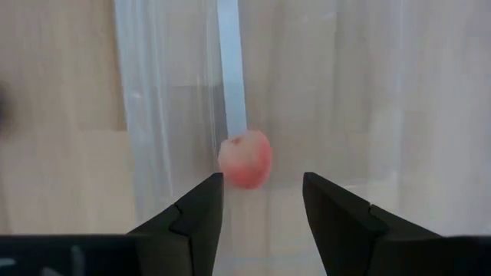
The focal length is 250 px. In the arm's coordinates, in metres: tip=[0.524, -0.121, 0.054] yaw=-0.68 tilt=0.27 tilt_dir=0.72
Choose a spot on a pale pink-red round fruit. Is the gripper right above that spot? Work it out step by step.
Pale pink-red round fruit: pixel (246, 150)
Where the gripper would land: (259, 164)
Gap right in the image ~ -0.006 m
Gap up in the image ~ 0.008 m
Image right, in the arm's axes = (cos(yaw), sin(yaw)) = (cos(-0.68), sin(-0.68)) = (0.778, -0.629)
Image up, in the arm's axes = (-sin(yaw), cos(yaw)) = (0.629, 0.778)
Move = gap right * image right + gap up * image up = -0.006 * (0.778, -0.629) + 0.008 * (0.629, 0.778) = (0.000, 0.010) m
New position = tip + move = (0.524, -0.121) + (0.000, 0.010) = (0.524, -0.111) m
Distance to move = sqrt(0.000**2 + 0.010**2) = 0.010 m
Lined up (within 0.02 m)? 0.010 < 0.02, so yes
